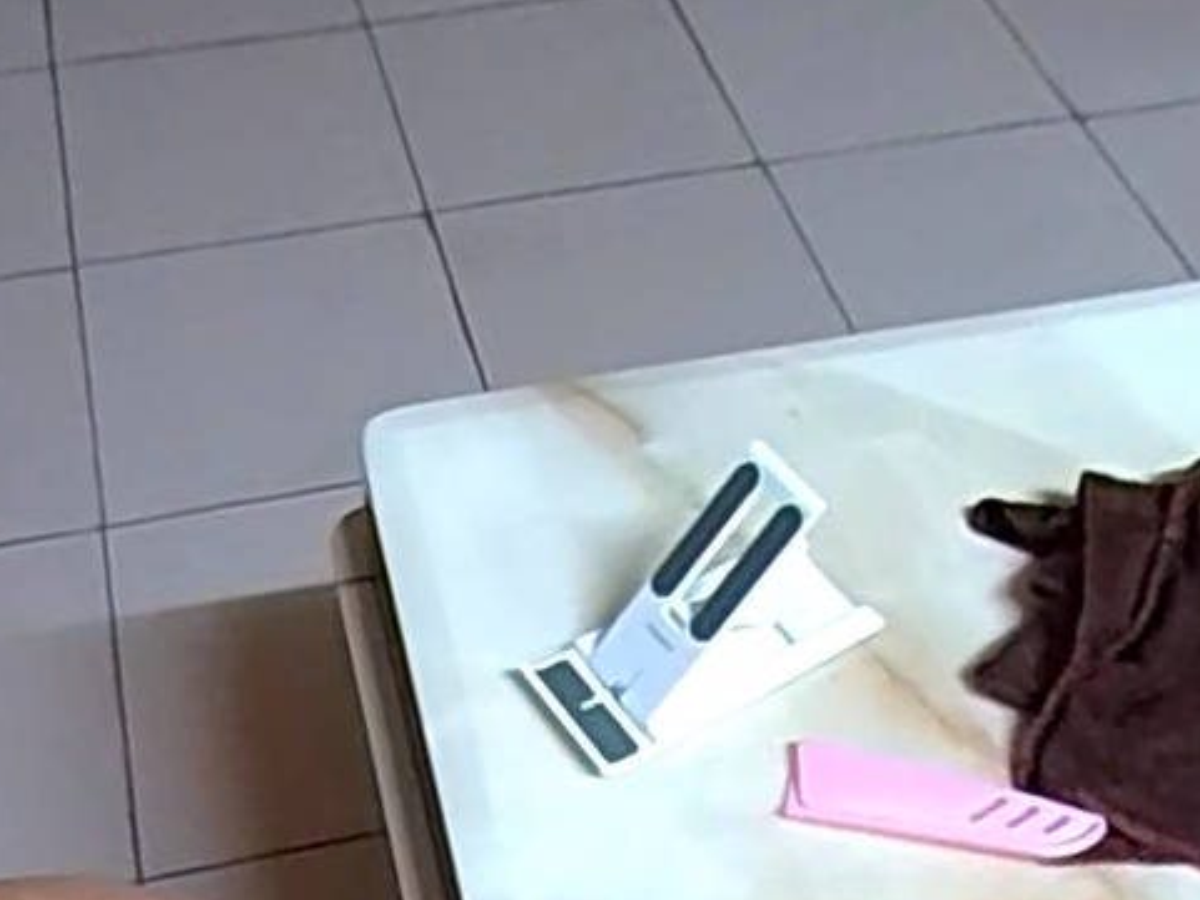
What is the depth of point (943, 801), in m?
0.515
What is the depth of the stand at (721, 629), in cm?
53.0
